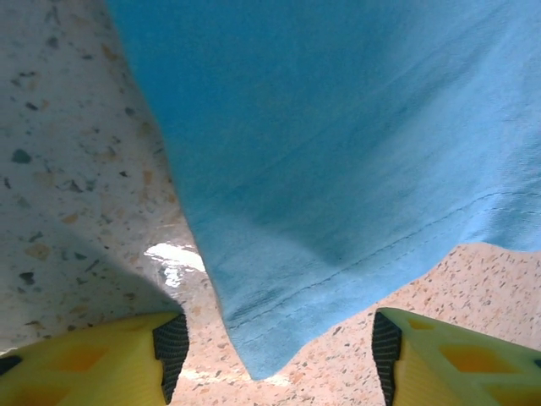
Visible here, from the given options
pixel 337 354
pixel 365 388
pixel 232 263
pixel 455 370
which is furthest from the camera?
pixel 365 388

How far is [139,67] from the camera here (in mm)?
58

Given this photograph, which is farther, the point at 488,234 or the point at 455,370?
the point at 488,234

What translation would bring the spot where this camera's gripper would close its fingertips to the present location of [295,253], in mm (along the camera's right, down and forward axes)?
(6, -20, 1)

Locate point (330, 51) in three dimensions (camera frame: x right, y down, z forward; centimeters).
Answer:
(1.3, -3.3, 7.0)

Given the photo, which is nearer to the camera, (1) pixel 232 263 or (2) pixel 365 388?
(1) pixel 232 263

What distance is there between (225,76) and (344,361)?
0.119 m

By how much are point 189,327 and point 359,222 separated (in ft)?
0.187

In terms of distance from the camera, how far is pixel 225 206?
7.7 centimetres

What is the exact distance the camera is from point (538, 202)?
13.5cm

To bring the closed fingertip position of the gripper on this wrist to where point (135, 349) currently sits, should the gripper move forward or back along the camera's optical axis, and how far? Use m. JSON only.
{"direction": "back", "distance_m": 0.027}

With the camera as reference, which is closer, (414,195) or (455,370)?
(455,370)

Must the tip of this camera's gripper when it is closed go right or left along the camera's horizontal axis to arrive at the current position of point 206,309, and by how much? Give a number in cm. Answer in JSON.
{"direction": "left", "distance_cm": 1.9}

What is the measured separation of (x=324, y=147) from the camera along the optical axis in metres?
0.081

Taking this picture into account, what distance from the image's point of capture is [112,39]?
5.5 cm

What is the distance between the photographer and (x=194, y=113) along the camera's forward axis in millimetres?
65

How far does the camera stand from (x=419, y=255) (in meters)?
0.118

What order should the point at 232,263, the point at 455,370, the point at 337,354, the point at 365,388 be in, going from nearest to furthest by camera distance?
the point at 455,370 → the point at 232,263 → the point at 337,354 → the point at 365,388

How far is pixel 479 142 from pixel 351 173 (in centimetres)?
5.1

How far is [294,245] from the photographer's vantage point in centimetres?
9.3

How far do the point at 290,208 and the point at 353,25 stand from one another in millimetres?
44

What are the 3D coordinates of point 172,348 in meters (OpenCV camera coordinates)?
(-0.025, 0.038, 0.084)

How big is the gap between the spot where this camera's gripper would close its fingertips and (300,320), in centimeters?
1.9

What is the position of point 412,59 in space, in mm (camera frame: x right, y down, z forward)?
(35, -35, 81)

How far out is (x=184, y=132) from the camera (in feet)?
0.217

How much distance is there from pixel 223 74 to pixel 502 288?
0.177 m
